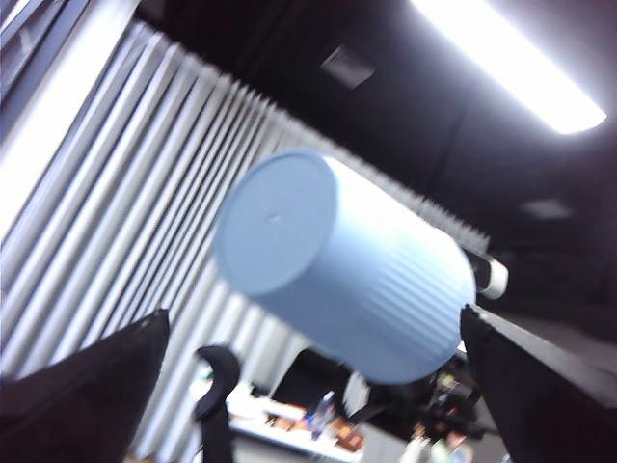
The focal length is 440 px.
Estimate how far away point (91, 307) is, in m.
2.623
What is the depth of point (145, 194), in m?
2.736
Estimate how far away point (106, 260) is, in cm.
264.8
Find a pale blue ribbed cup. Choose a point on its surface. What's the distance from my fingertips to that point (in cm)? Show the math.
Where the fingertips would meet: at (315, 320), depth ≈ 13.3 cm
Pale blue ribbed cup: at (329, 269), depth ≈ 13.8 cm
Ahead = object depth - fingertip depth = 13.8 - 13.3 = 0.5 cm
Right of the fingertips ≈ 0.4 cm
Down from the fingertips ≈ -1.5 cm
Total distance = sqrt(ahead^2 + right^2 + down^2) = sqrt(0.5^2 + 0.4^2 + (-1.5)^2) = 1.6 cm
